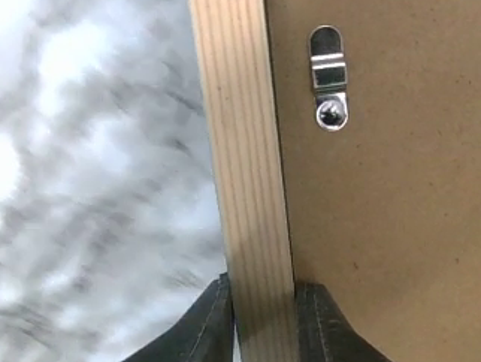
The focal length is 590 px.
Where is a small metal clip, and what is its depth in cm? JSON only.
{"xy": [327, 59], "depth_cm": 14.4}
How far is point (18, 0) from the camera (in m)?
0.147
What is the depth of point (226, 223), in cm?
13.6
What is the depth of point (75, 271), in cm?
17.7
